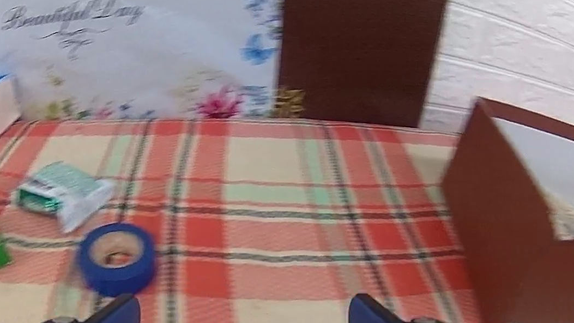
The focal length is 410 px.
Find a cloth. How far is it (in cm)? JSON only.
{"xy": [270, 222], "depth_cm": 33.1}
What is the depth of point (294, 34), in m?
0.429
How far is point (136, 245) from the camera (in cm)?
27.3
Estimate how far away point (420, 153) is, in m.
0.432
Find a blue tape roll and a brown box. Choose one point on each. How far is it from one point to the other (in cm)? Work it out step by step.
Blue tape roll: pixel (133, 276), depth ≈ 25.4 cm
Brown box: pixel (536, 279), depth ≈ 20.8 cm
Offset in the image plane ≈ 25.9 cm
Depth offset = 25.4 − 20.8 = 4.6 cm
Distance = √(offset in the image plane² + depth offset²) = √(25.9² + 4.6²) = 26.3 cm
